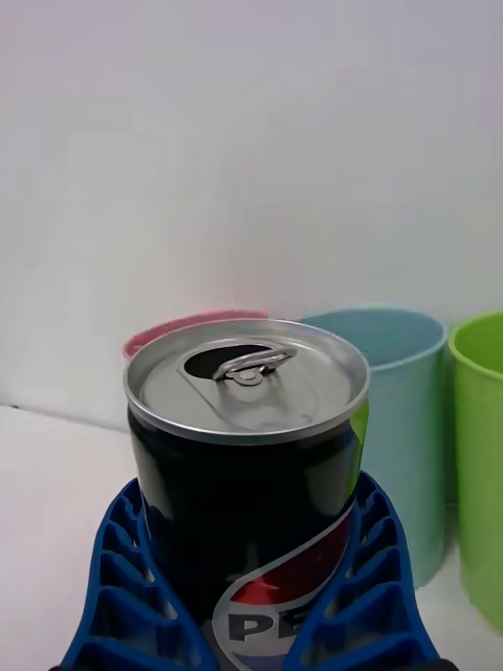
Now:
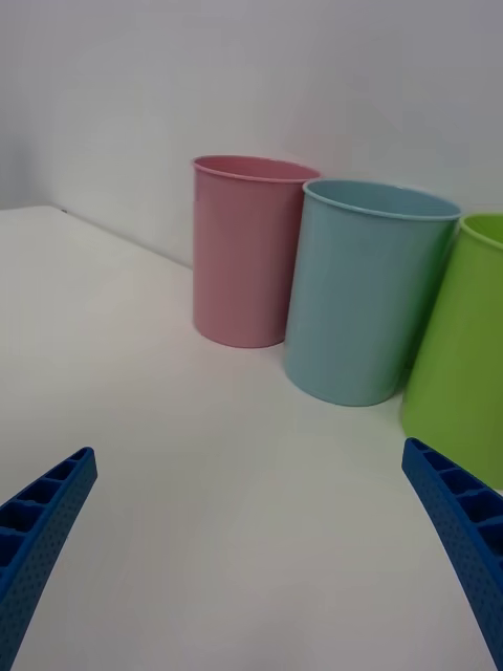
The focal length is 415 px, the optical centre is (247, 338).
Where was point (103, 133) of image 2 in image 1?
[34, 326]
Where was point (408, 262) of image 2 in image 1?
[406, 415]
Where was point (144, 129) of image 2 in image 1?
[73, 313]
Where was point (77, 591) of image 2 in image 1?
out of view
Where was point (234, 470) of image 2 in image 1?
out of view
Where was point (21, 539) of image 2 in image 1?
on the gripper
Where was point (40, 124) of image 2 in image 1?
out of view
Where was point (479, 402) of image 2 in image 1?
out of view
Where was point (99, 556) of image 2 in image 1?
out of view
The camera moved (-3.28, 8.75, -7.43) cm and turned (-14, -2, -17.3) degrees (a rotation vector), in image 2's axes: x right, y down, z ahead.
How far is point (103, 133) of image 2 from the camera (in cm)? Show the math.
In image 1: (34, 326)
Lens distortion: small
Without the rotation = (34, 326) rotated by (14, 2, 17.3) degrees = (70, 160)
Shift in x = 70 - 103 = -33 px
Pixels from centre = 70 - 247 = -177 px
Depth = (focal length * move right - pixels from centre * move ahead) / shift = (415 * (-3.28) - (-177) * (-7.43)) / (-33) = (-1361.2 - 1315.11) / (-33) = -2676.31 / (-33) = 81.1 cm
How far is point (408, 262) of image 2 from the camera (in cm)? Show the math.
In image 1: (406, 415)
Lens distortion: small
Without the rotation = (406, 415) rotated by (14, 2, 17.3) degrees = (403, 360)
Shift in y = 360 - 262 = 98 px
Pixels from centre = 360 - 338 = 22 px
Depth = (focal length * move down - pixels from centre * move ahead) / shift = (415 * 8.75 - 22 * (-7.43)) / 98 = (3631.25 - (-163.46)) / 98 = 3794.71 / 98 = 38.7 cm
